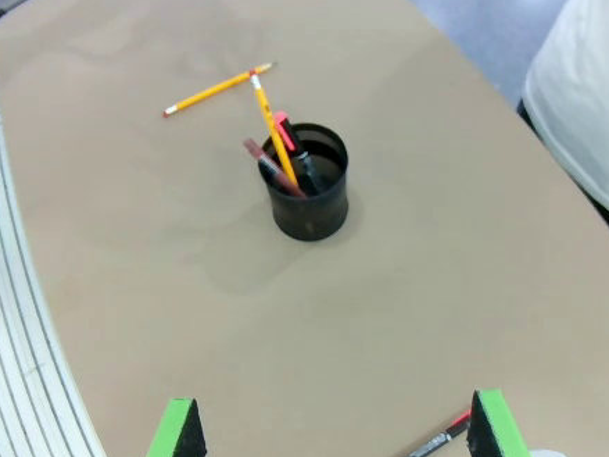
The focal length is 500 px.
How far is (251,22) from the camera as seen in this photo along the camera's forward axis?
673 mm

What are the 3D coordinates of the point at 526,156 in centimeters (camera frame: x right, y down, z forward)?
(26.1, -8.9, 55.3)

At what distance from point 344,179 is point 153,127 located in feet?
0.94

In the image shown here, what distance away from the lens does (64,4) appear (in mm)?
742

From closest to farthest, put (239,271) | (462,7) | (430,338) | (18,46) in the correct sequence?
(430,338) → (239,271) → (18,46) → (462,7)

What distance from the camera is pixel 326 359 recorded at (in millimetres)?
478

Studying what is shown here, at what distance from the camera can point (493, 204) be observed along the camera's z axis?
0.53m

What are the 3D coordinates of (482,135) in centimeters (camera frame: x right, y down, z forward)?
(21.0, -11.3, 56.8)

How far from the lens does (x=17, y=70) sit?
687 mm

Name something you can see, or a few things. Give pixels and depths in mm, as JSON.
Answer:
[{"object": "holder", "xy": [307, 184], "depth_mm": 489}]

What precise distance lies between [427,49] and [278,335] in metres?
0.42

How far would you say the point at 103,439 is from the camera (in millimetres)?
460

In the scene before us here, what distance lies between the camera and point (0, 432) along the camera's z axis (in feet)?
1.95

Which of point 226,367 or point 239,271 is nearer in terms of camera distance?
point 226,367

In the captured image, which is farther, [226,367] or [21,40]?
[21,40]

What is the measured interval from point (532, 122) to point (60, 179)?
0.68m

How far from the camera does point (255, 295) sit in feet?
1.68

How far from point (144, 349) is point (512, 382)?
376mm
